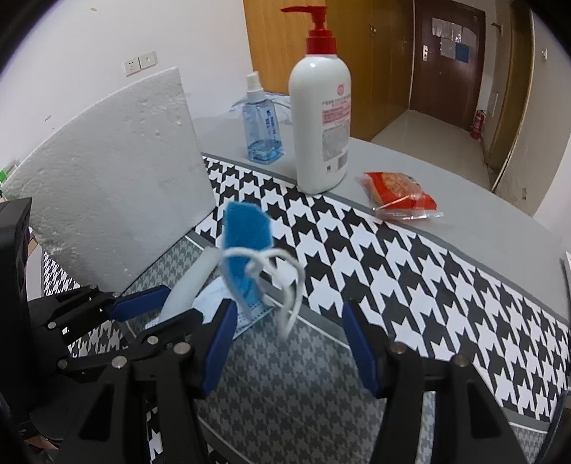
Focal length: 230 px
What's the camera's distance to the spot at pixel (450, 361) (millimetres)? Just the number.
57
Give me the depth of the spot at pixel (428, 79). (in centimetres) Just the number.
224.9
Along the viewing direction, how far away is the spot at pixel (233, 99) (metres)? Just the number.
1.318
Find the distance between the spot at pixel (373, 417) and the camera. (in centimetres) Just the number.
9.9
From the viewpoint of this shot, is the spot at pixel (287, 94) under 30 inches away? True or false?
False.
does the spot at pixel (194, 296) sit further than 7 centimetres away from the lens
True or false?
True.
